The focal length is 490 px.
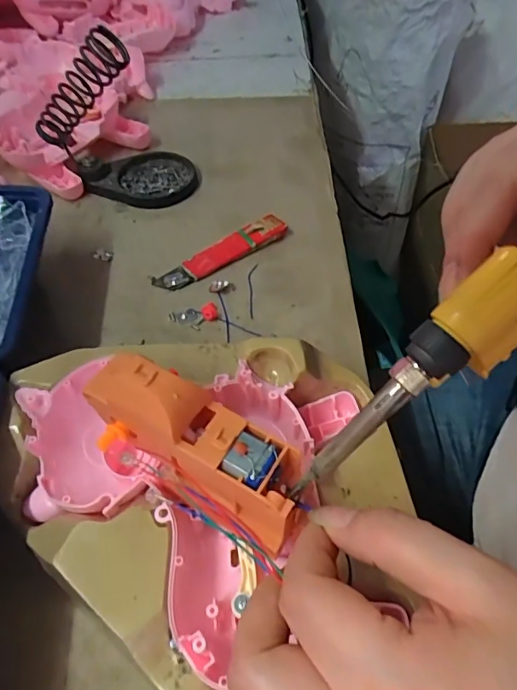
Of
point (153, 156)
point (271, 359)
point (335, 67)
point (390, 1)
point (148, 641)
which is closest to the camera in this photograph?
point (148, 641)

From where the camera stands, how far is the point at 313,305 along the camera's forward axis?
1.071 feet

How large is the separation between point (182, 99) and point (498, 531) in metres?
0.461

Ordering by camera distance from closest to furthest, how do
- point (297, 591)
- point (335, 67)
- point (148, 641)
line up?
point (297, 591), point (148, 641), point (335, 67)

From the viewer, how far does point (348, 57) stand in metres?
0.737

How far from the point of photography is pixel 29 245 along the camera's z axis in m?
0.303

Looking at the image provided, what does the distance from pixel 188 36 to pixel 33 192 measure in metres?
0.380

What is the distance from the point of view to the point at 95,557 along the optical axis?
0.185 m

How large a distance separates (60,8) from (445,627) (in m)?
0.648

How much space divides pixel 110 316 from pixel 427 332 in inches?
8.81

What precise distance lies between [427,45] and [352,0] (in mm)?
124

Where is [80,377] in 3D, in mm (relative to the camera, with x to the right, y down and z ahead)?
(-86, 15, 237)

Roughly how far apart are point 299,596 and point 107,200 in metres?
0.345

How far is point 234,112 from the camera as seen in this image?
478mm

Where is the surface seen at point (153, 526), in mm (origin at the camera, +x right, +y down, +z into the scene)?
(-41, 71, 193)

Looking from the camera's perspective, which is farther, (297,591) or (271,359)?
(271,359)

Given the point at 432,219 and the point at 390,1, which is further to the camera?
the point at 432,219

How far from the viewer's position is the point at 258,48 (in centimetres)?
54.9

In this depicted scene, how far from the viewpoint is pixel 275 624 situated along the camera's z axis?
147 millimetres

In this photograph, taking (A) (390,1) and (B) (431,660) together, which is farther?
(A) (390,1)

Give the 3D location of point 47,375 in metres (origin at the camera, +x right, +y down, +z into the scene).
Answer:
(-0.103, 0.015, 0.239)

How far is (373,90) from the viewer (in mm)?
750

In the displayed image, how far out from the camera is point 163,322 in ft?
1.048
